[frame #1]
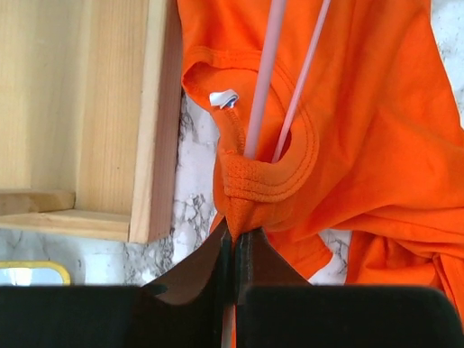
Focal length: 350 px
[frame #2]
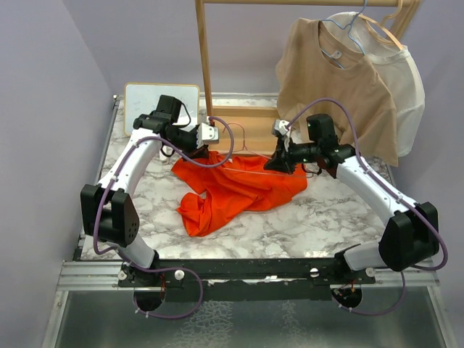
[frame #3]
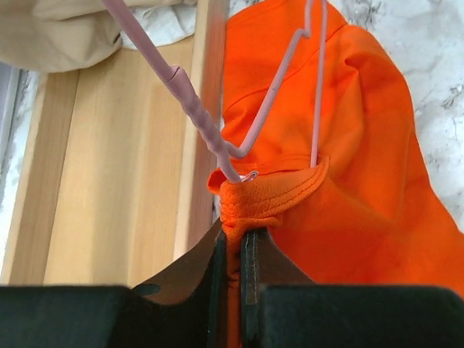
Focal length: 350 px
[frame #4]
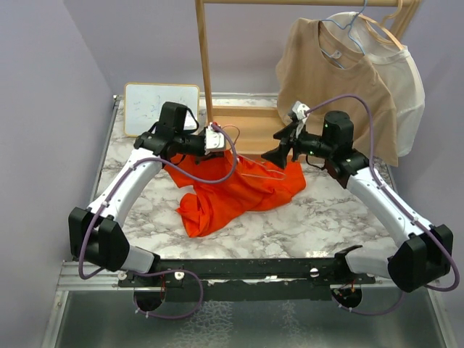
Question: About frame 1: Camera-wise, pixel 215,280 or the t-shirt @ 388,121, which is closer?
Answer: pixel 215,280

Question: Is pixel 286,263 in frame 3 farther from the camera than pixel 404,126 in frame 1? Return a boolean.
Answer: false

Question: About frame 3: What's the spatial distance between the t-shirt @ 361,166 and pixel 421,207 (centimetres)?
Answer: 6.5

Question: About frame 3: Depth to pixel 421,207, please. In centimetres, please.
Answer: 29.0

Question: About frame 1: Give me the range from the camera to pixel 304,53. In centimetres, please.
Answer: 23.7

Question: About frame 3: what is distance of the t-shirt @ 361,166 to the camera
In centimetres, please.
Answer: 28.6

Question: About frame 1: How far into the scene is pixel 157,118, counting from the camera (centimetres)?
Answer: 28.9

